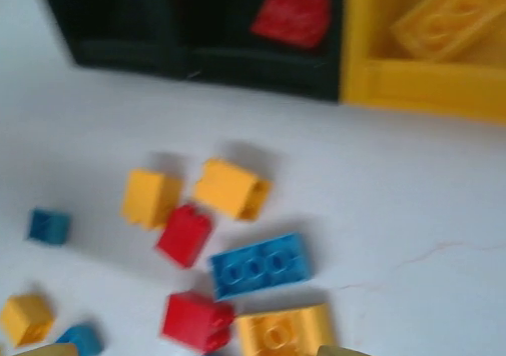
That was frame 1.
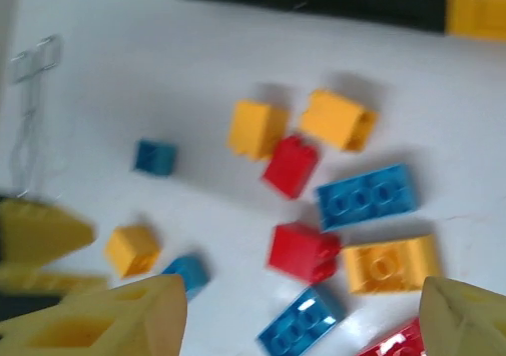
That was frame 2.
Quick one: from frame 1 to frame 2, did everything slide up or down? up
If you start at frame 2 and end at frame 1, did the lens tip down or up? up
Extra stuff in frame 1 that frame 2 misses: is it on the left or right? right
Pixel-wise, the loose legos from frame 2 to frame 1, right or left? left
